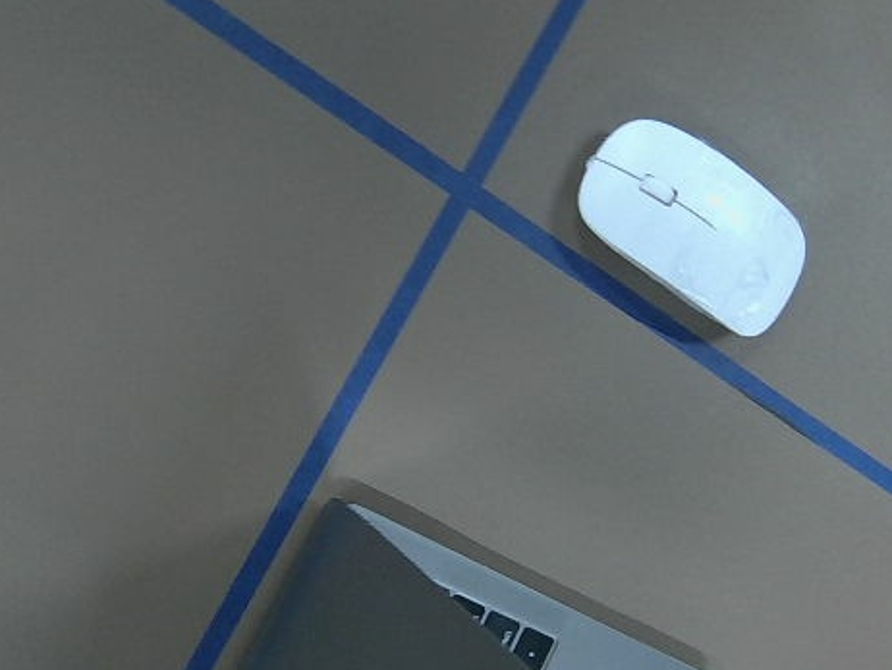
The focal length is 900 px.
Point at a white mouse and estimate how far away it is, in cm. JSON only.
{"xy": [672, 203], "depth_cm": 36.7}
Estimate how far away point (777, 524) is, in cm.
42.6
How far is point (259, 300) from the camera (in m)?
0.346
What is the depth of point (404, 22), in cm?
35.0
